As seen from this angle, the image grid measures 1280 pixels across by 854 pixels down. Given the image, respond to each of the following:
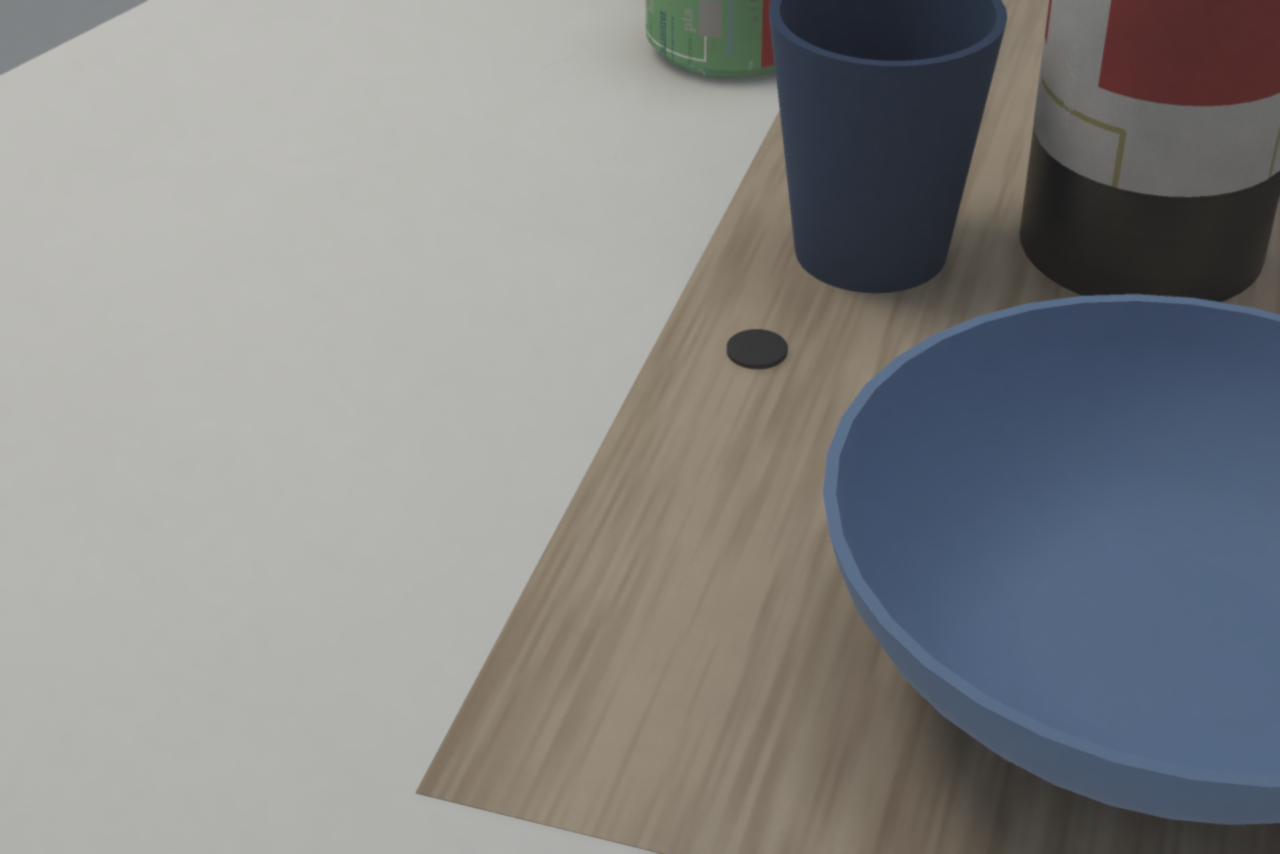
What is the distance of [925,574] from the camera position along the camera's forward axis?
449 mm

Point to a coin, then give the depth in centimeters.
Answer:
(757, 349), 54.1 centimeters

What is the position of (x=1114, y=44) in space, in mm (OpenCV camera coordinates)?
(132, -106, 513)

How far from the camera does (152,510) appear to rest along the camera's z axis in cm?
49.3

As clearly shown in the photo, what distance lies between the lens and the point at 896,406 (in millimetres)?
458

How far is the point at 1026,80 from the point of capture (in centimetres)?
67.2

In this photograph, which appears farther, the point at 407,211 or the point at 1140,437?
the point at 407,211

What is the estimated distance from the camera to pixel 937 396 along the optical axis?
468 millimetres

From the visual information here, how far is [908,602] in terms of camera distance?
0.436 m

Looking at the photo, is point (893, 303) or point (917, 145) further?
point (893, 303)

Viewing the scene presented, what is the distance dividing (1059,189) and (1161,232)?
33 millimetres

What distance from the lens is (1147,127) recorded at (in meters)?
0.521

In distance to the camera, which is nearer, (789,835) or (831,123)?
(789,835)

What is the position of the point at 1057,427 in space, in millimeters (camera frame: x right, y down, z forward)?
(109, 0, 481)

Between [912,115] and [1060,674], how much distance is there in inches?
6.72

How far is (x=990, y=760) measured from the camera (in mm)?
419

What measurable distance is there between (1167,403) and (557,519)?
0.162 meters
